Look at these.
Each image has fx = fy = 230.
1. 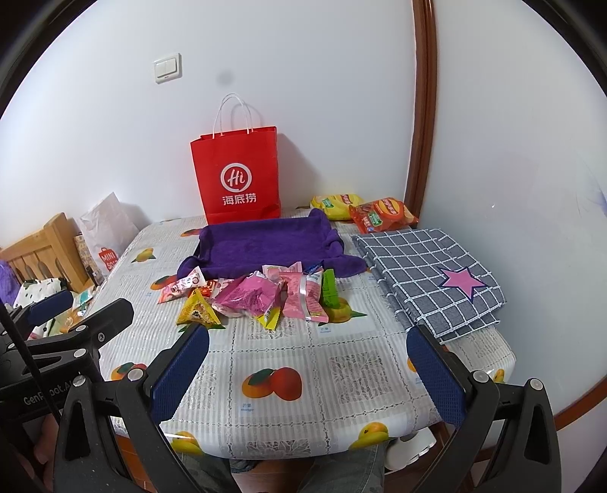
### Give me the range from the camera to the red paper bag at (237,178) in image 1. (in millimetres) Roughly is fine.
Approximately 575 mm

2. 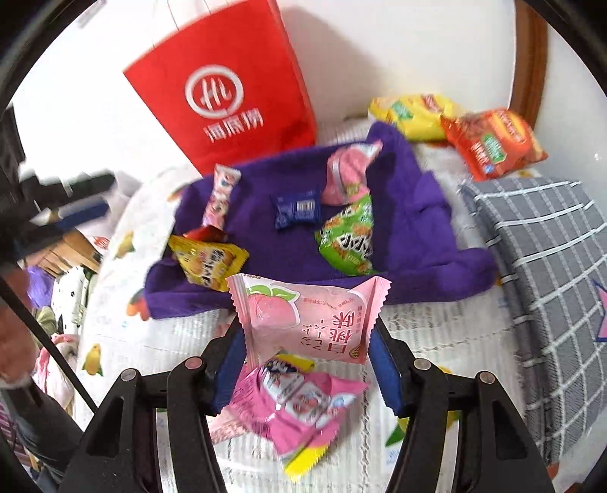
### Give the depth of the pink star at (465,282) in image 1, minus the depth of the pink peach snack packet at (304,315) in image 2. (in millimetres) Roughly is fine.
291 mm

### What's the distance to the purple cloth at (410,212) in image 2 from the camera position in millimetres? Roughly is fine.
Approximately 229 mm

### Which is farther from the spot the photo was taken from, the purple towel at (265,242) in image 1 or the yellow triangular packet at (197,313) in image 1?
The purple towel

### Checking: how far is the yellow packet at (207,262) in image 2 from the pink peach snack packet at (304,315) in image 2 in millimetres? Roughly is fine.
Approximately 154 mm

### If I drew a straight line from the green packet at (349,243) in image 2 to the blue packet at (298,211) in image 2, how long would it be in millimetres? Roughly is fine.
Approximately 96 mm

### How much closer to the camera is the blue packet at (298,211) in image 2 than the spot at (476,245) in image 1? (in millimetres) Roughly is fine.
257 mm

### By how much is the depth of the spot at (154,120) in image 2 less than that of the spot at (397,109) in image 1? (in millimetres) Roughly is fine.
249 mm

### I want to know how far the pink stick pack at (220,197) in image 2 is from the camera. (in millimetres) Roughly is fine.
Approximately 294 mm

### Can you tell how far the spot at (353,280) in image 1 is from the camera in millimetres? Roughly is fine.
Approximately 466 mm

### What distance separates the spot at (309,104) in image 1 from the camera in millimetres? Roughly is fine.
Approximately 583 mm

